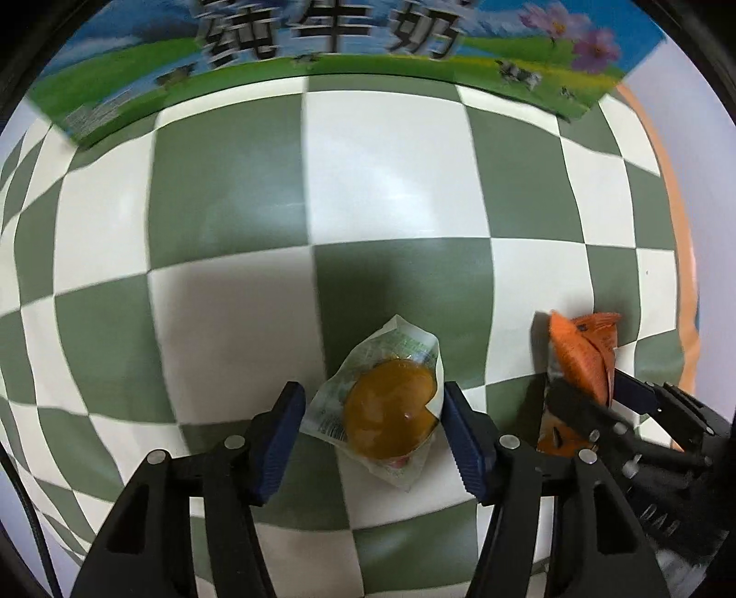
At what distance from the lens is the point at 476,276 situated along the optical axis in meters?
0.123

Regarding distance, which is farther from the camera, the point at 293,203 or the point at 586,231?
the point at 586,231

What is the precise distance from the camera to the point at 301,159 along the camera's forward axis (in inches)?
4.25

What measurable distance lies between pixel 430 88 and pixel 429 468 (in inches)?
8.09

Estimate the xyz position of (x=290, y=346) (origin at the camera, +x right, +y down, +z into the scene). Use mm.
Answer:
(-34, 15, 117)

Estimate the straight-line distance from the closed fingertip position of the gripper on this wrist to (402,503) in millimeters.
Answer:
76

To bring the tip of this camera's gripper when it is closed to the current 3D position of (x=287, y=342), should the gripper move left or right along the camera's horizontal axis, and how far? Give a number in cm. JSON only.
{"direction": "left", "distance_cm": 3.5}

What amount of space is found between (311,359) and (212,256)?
0.063 meters

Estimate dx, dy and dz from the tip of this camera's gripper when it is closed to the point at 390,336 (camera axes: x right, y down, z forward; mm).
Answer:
(8, -25, -17)

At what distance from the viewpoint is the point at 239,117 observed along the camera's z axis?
10.1cm

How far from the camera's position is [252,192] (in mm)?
107

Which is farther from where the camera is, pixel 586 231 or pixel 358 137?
pixel 586 231

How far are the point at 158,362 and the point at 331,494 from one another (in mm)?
113

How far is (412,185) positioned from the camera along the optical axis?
0.115 m

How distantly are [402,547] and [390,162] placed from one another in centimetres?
21.7

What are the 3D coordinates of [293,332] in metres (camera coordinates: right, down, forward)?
(-0.033, 0.008, 0.116)

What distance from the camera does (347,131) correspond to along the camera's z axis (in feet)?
0.358

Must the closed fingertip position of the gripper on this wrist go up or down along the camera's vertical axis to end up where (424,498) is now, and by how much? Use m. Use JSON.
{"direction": "down", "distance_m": 0.071}

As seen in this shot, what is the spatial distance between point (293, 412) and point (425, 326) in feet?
0.217

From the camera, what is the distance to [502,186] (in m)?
0.122

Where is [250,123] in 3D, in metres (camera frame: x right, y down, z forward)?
(-0.056, -0.089, 0.103)

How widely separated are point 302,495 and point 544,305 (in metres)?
0.165

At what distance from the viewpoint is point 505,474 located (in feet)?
0.211

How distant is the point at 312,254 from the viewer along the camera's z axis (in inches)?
4.46

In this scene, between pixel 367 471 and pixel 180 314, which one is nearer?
pixel 180 314
